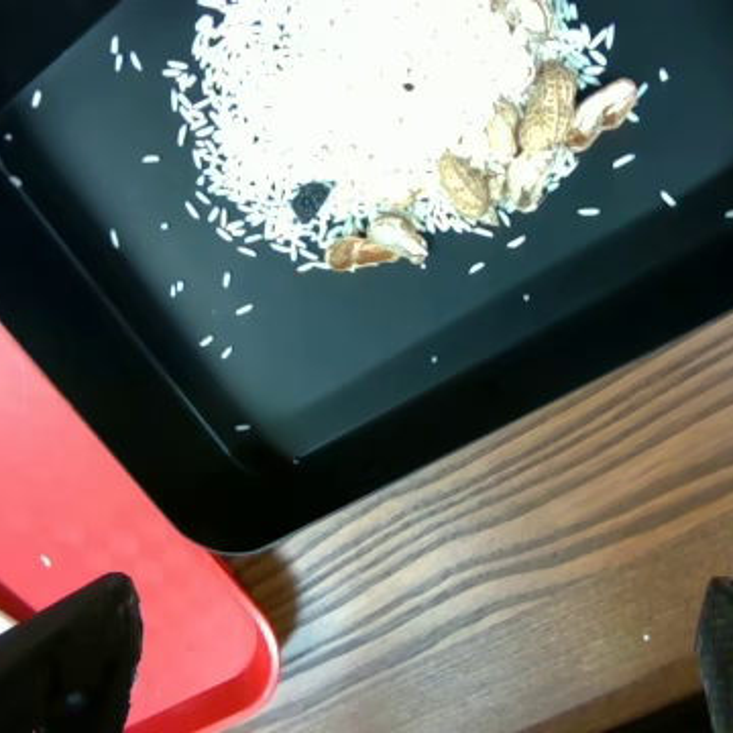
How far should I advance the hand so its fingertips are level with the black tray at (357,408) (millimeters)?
154 mm along the approach axis.
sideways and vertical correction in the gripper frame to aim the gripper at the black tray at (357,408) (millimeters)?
Move the gripper 24 mm to the left and 50 mm down.
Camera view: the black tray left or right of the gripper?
The black tray? left.
